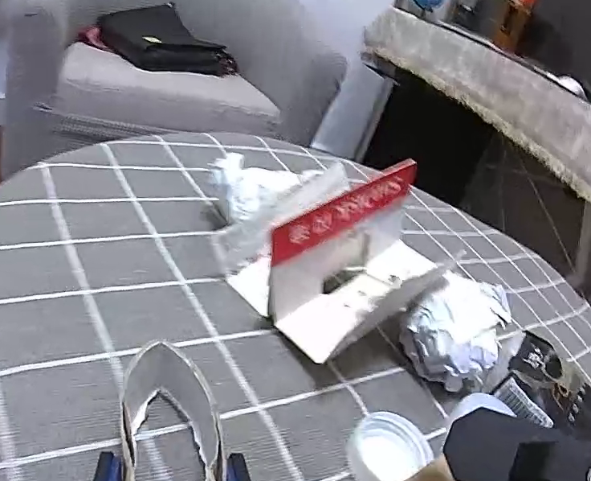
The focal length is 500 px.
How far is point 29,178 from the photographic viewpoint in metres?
0.217

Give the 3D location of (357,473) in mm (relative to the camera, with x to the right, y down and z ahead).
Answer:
(23, 73, 146)

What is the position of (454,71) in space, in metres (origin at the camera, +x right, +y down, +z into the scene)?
(0.458, -0.479, 1.279)

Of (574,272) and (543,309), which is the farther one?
(574,272)

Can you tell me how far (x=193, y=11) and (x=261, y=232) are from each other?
129.3cm

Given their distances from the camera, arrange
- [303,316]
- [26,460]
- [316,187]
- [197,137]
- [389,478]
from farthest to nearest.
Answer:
[197,137] → [316,187] → [303,316] → [389,478] → [26,460]

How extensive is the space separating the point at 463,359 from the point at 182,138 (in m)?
0.222

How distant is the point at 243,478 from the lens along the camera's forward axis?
0.342 ft

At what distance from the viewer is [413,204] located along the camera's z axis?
0.382m

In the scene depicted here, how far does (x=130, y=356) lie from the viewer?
0.152 metres

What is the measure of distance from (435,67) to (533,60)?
53.8 centimetres

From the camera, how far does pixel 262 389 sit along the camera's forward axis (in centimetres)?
16.3

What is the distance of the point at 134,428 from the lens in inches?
5.07

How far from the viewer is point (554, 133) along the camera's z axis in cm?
96.7

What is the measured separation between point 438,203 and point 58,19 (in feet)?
2.505

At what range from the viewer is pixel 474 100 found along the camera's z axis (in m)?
1.205

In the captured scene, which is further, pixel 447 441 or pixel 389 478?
pixel 389 478

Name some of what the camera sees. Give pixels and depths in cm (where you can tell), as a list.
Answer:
- checked table (13, 310): 14.7 cm
- upright cardboard ring (171, 469)
